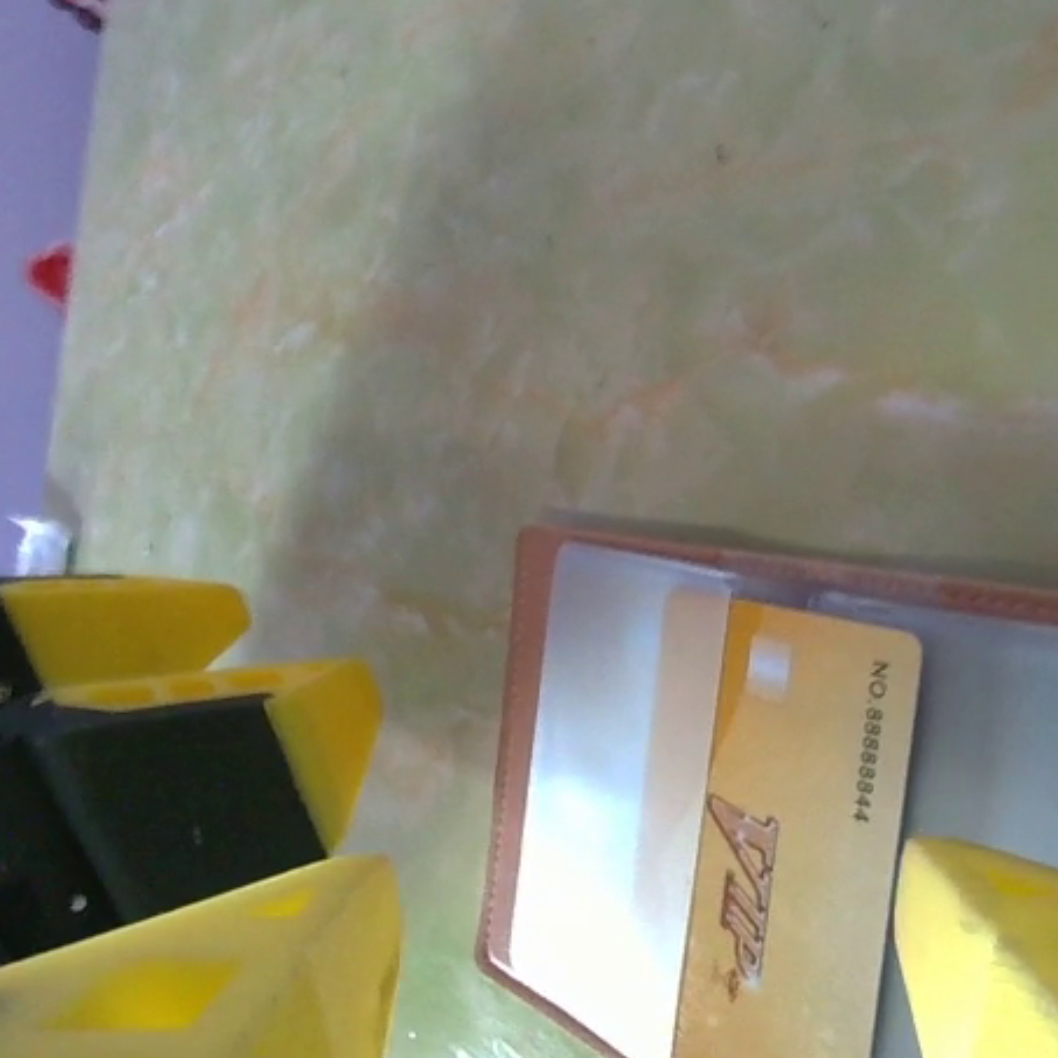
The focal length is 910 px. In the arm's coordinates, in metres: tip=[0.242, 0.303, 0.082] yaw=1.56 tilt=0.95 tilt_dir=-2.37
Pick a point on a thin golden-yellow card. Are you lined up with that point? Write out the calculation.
Thin golden-yellow card: at (813, 732)
Going straight down, the gripper lands at: (942, 821)
Error right in the picture: about -0.021 m
Error up in the picture: about 0.013 m
Picture right, in the arm's axes = (cos(yaw), sin(yaw)) = (cos(1.56), sin(1.56)) = (0.011, 1.000)
Picture up, in the arm's axes = (-sin(yaw), cos(yaw)) = (-1.000, 0.011)
Move = error right * picture right + error up * picture up = -0.021 * (0.011, 1.000) + 0.013 * (-1.000, 0.011) = (-0.013, -0.021) m
New position = tip + move = (0.242, 0.303) + (-0.013, -0.021) = (0.229, 0.282) m
Distance to move = sqrt((-0.013)^2 + (-0.021)^2) = 0.025 m
Lined up (within 0.02 m)? 0.025 >= 0.02, so no
